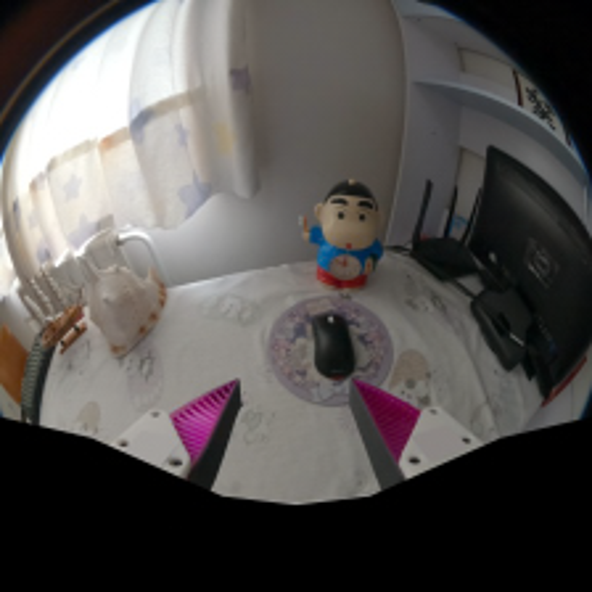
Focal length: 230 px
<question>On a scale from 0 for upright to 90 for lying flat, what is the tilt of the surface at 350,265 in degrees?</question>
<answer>0</answer>
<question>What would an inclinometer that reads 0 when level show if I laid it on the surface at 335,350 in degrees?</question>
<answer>11</answer>
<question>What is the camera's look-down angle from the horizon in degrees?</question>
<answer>47</answer>
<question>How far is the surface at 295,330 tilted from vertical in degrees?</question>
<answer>87</answer>
